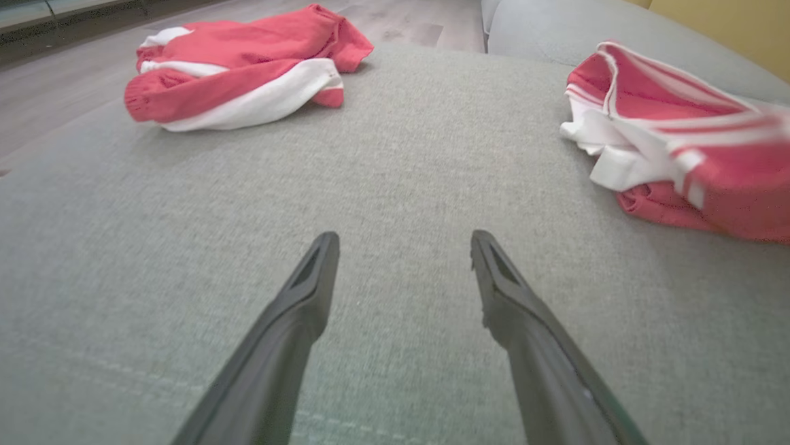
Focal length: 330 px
<question>Give the depth of the garment at pixel 232,73 relative to the camera. Give it in centimeters. Roughly is fine.</question>
<answer>22 cm</answer>
<question>Along its longest axis, how long is the garment at pixel 232,73, in centimeters? Roughly is fine.</question>
<answer>20 cm</answer>
